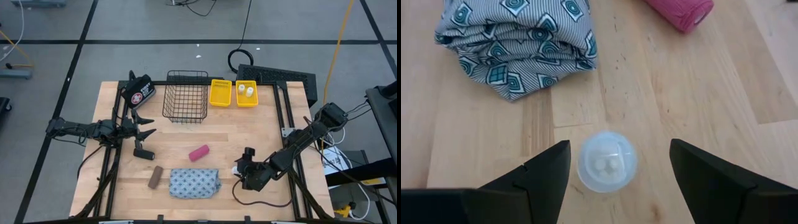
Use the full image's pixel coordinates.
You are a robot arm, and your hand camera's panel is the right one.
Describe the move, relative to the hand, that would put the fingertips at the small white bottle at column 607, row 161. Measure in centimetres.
0.7 cm to the left, 0.4 cm down, 0.6 cm back.
